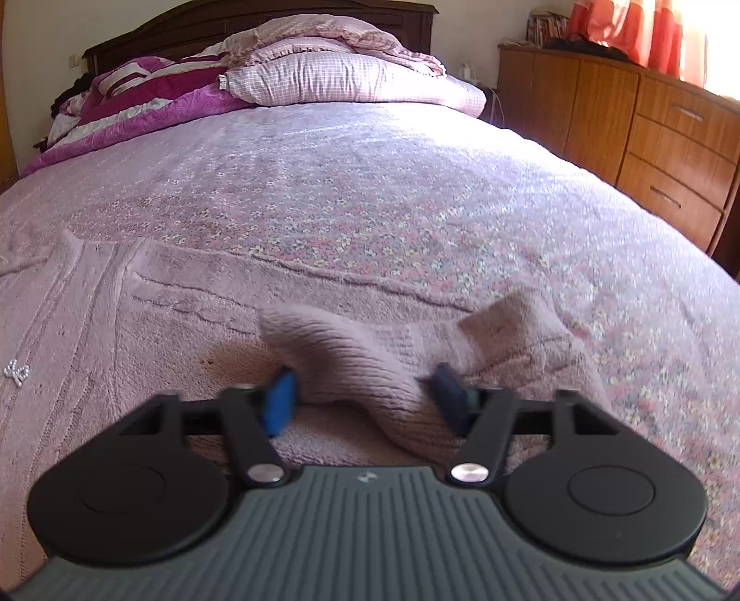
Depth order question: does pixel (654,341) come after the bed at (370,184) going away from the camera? No
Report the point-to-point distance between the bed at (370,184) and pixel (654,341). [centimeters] Approx. 33.0 centimetres
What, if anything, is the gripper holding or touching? Part of a pink knitted garment
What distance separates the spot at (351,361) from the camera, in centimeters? Approx. 12.4 centimetres
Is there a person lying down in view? No, nobody is visible.
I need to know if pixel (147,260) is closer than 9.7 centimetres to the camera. No
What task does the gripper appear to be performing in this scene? The gripper appears to be folding or arranging a knitted garment.
